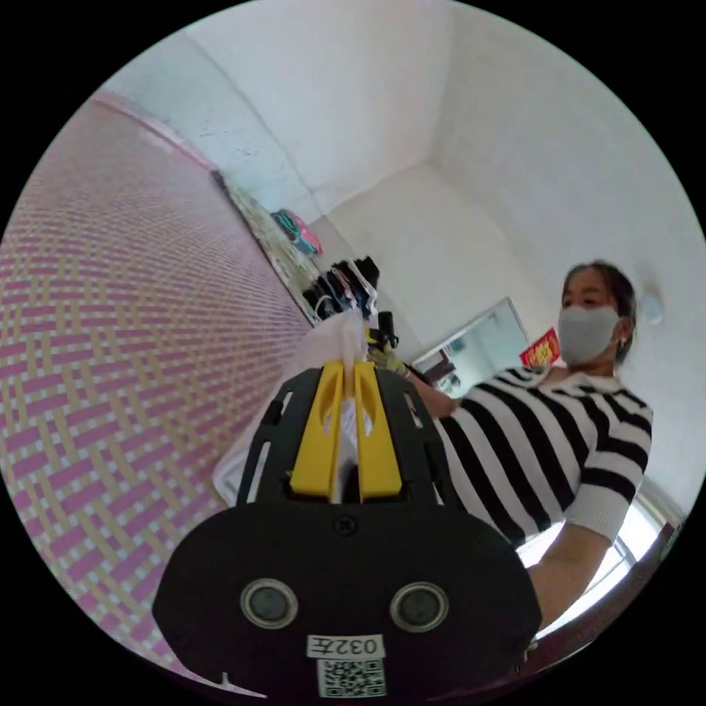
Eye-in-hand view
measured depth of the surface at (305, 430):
8 centimeters.
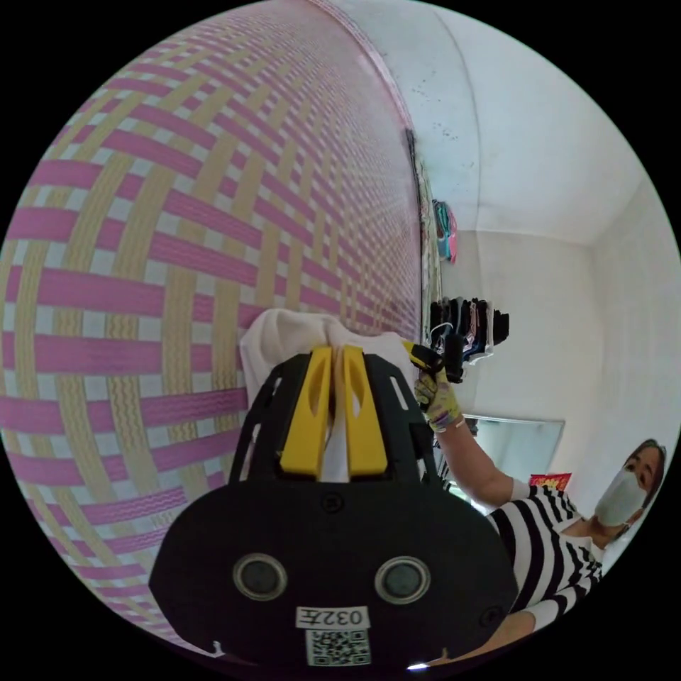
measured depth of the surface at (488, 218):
133 centimeters.
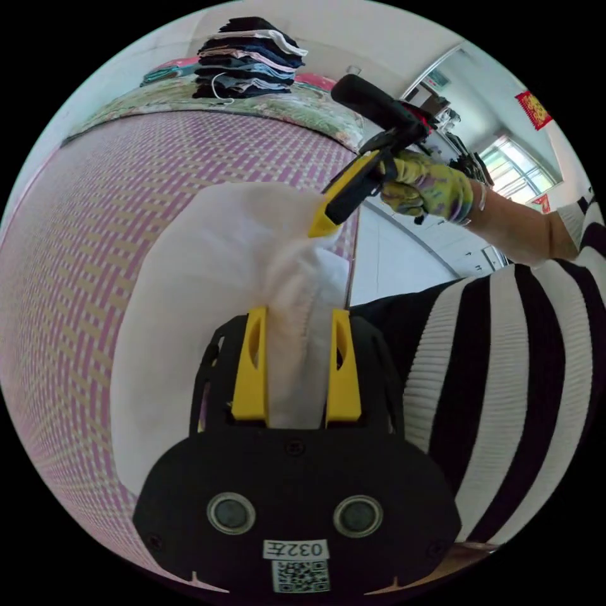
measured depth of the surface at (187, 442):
4 centimeters.
